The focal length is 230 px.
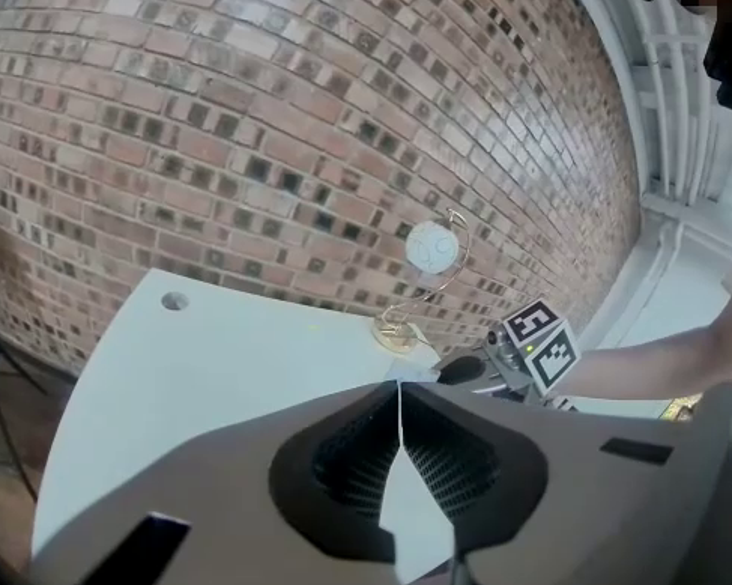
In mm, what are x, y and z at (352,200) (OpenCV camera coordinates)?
(-38, -229, 541)

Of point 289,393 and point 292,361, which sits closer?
point 289,393

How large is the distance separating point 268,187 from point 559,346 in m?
0.592

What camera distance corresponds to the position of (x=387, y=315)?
79.4 cm

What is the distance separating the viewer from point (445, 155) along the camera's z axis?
531 mm

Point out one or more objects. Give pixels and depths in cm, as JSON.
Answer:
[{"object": "stand", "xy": [396, 334], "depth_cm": 67.1}]

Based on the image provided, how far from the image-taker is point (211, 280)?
55.1cm

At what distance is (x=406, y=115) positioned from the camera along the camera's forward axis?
0.447m

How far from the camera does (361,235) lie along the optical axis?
603 millimetres

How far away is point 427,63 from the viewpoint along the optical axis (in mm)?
378

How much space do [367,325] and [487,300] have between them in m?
0.616

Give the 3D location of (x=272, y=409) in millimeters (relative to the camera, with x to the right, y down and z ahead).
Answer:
(-155, 193, 351)

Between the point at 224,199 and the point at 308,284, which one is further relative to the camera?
the point at 308,284

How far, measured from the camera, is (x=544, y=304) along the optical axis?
0.721 ft

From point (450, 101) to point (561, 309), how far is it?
1.765 metres

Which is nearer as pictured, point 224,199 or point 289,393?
point 289,393

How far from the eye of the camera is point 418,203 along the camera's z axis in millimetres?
595

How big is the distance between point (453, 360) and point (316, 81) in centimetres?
58.8
